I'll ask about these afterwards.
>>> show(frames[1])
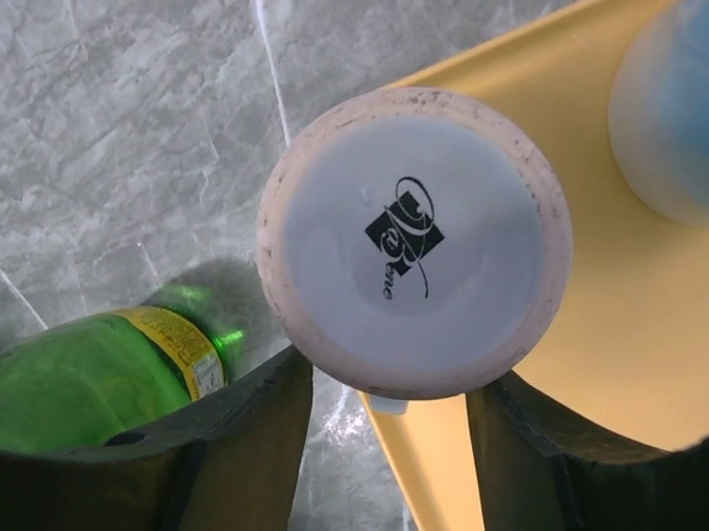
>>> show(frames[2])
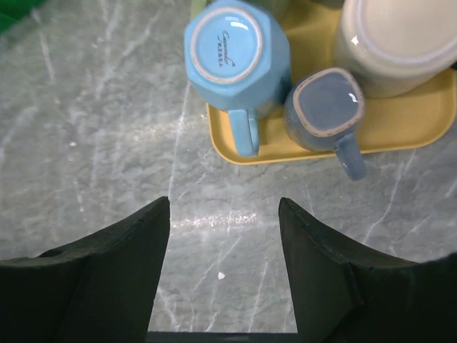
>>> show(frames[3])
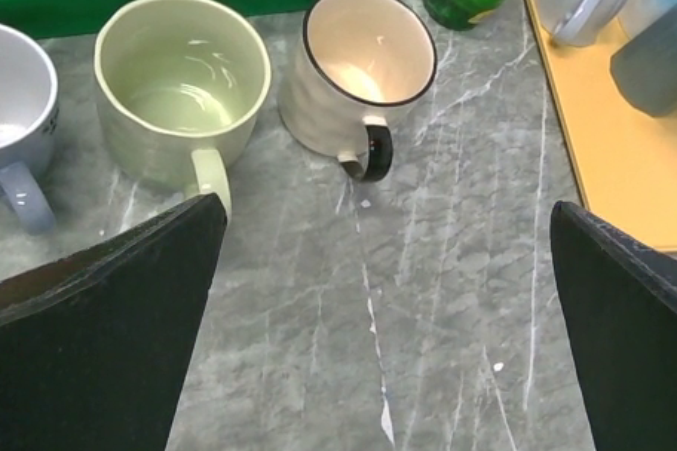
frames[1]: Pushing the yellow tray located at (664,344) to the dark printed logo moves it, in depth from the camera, closer
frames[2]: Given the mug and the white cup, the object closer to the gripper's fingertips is the mug.
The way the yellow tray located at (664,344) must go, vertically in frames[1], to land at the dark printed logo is up.
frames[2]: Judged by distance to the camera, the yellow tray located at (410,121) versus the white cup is farther.
